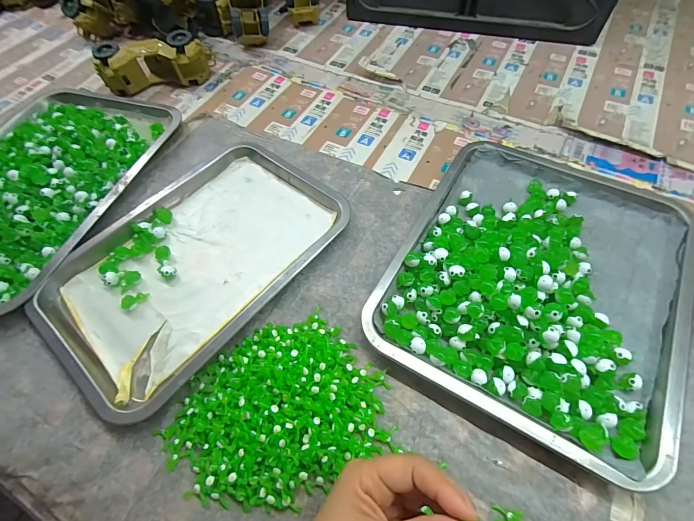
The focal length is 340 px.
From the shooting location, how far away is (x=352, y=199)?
426 millimetres

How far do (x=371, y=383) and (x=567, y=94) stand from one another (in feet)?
1.672

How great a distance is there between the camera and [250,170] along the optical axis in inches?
18.02

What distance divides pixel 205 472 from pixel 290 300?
0.162 metres

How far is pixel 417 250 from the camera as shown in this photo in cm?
37.0

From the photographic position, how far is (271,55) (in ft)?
1.956

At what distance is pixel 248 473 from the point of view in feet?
0.888

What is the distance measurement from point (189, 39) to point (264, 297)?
18.19 inches

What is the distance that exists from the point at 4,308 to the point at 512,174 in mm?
581

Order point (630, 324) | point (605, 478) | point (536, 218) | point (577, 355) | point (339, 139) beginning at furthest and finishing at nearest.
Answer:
1. point (339, 139)
2. point (536, 218)
3. point (630, 324)
4. point (577, 355)
5. point (605, 478)

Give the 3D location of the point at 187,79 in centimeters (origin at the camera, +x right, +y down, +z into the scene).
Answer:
(-25.8, -29.2, 55.4)

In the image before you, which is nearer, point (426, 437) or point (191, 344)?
point (426, 437)

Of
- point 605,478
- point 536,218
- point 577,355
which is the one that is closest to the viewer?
point 605,478

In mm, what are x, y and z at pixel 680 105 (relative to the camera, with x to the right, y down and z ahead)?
(469, -219, 483)

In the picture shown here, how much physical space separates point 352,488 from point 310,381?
106 mm

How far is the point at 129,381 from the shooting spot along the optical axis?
0.318 m

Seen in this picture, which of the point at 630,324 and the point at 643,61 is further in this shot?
the point at 643,61

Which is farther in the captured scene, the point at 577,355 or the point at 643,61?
the point at 643,61

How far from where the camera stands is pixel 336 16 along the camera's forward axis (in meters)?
0.649

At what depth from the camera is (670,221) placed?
14.81 inches

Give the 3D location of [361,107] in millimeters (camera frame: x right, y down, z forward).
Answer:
(22, -231, 516)

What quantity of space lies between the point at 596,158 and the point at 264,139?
441 mm

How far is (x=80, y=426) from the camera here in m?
0.304
